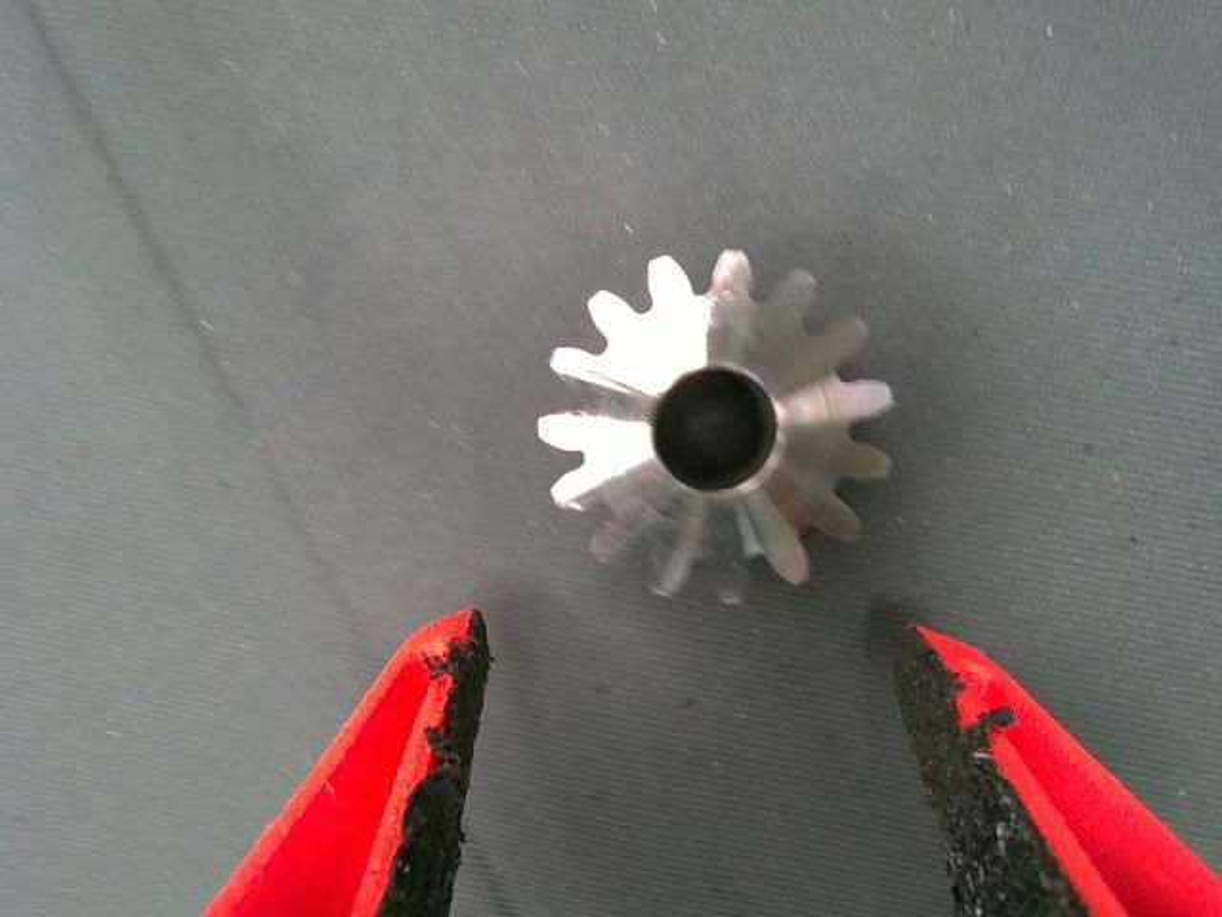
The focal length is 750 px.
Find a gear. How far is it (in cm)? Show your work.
Position in the image: (711, 434)
Edges: (539, 421), (848, 430)
Apparent size = √((848 - 539)² + (430 - 421)²) = 309 px
Physical size ≈ 3.8 cm
Distance = focal length · physical size / apparent size = 750 · 3.8 / 309 = 9.2 cm
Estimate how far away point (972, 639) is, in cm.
11.4
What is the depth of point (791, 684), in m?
0.116
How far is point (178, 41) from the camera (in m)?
0.112
